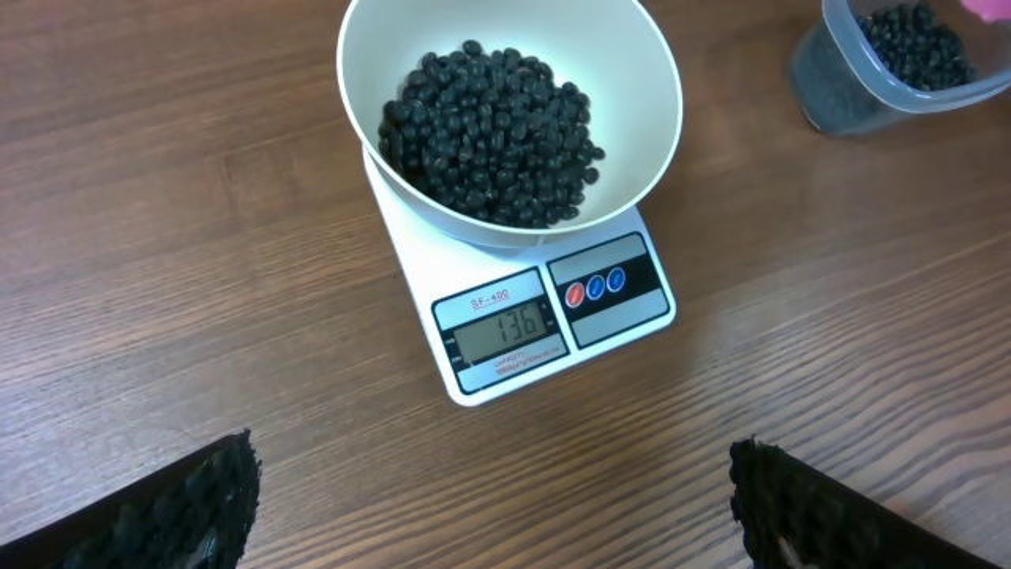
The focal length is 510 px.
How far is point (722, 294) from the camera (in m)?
0.350
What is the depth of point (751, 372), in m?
0.338
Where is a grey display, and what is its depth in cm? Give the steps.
Position in the image: (514, 326)
Endpoints: (460, 347), (541, 316)
Span in the image = sqrt((541 - 460)^2 + (347 - 316)^2) = 87 px
True span: about 5.0 cm
Depth = focal length * true span / span in the image = 510 * 5.0 / 87 = 29.3 cm
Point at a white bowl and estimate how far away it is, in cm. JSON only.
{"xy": [594, 38], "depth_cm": 29.6}
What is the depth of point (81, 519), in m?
0.062
